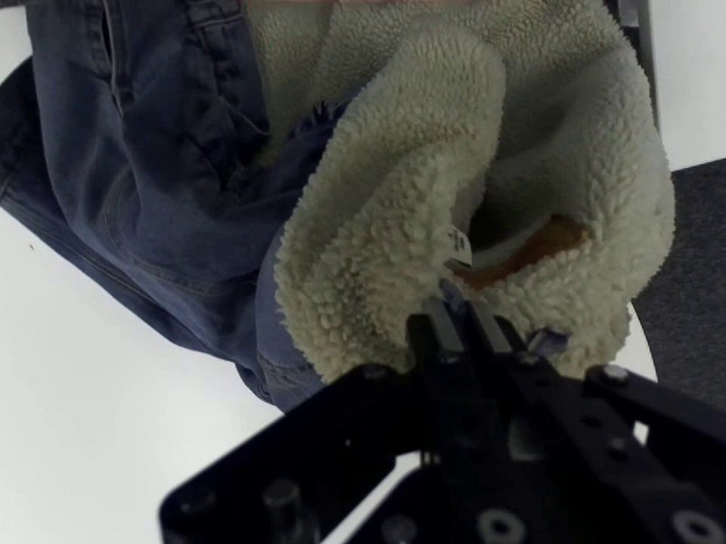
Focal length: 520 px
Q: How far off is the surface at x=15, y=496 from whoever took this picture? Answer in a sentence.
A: It's about 78.3 centimeters away.
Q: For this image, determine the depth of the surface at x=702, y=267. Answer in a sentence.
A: It's about 125.8 centimeters away.
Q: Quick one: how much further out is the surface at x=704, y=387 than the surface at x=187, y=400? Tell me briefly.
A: About 74.5 centimeters.
